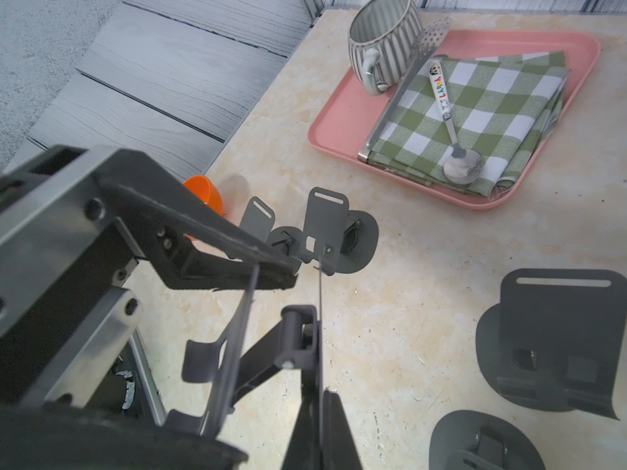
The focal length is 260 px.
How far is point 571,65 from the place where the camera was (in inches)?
11.30

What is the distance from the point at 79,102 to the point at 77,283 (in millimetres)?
565

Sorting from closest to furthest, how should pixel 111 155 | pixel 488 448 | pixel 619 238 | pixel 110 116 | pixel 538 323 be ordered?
pixel 111 155, pixel 538 323, pixel 488 448, pixel 619 238, pixel 110 116

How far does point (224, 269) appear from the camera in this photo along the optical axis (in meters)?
0.130

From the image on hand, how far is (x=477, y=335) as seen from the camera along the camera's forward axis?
0.770ft

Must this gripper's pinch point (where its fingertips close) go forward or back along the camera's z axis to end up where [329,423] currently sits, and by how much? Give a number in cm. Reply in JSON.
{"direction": "back", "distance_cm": 1.9}

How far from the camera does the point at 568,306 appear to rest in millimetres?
146

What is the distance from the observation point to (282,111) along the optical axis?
1.699ft

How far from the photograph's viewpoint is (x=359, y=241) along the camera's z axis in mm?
331

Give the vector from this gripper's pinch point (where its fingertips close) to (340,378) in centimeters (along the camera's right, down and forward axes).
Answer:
(2.5, 9.1, 18.8)

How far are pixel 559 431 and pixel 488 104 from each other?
0.303 meters

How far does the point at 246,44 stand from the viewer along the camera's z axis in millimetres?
577

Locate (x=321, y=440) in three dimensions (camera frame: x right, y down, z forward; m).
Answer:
(0.002, 0.051, 0.068)

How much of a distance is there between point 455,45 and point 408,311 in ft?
1.146

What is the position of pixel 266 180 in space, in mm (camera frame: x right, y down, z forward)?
(-80, -85, 463)

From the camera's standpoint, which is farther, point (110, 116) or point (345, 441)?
point (110, 116)

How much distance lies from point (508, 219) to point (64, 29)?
0.672 m

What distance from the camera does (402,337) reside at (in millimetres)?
265

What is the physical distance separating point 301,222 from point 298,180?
73 mm

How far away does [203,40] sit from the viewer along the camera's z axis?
0.538m

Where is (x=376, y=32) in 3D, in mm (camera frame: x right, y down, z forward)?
(89, -263, 380)

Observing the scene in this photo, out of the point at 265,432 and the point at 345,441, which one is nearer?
the point at 345,441

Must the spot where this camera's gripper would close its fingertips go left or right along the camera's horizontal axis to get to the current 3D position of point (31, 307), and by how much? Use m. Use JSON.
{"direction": "left", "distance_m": 0.086}

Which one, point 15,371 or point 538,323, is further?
point 538,323

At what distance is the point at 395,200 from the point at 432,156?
2.48 inches

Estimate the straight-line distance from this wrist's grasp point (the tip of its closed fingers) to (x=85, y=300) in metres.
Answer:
0.093

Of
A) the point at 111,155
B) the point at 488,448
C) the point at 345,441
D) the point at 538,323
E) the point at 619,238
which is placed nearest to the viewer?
the point at 345,441
